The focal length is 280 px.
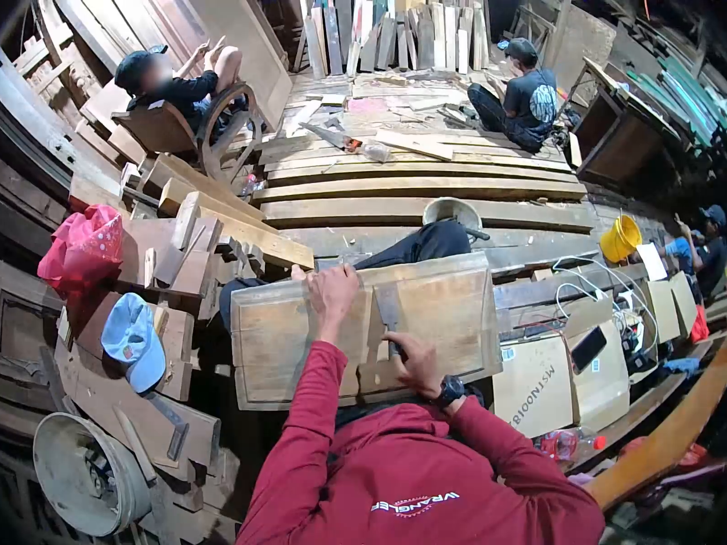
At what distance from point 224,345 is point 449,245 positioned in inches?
27.50

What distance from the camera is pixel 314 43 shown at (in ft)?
7.30

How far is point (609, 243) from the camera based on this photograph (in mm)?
1412

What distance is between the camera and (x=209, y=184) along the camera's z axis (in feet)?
3.94

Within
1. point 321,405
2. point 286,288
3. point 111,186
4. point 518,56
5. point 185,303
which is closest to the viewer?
point 321,405

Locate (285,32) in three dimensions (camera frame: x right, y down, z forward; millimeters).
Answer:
(-1110, -3447, 2752)

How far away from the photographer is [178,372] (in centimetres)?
50.4

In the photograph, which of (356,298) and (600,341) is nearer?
(356,298)

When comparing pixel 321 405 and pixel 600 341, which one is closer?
pixel 321 405

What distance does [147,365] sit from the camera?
0.49 metres

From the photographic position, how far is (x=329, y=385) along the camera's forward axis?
0.46 meters

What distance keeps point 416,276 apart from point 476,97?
187.9cm

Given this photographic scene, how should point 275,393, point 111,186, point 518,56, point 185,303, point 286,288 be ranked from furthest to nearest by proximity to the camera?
point 518,56 → point 111,186 → point 185,303 → point 286,288 → point 275,393

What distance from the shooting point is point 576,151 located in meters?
1.75

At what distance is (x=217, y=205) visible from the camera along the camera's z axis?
1088 millimetres

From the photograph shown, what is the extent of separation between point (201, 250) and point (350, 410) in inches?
21.06

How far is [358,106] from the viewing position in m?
2.12

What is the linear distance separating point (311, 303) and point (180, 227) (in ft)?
1.54

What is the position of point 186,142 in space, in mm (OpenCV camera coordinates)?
(-918, -669, 1110)

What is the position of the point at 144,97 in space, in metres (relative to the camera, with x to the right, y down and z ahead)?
(-0.990, -0.788, 0.765)

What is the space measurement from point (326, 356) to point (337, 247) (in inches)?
42.62

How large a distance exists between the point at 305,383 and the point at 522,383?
1.724 ft
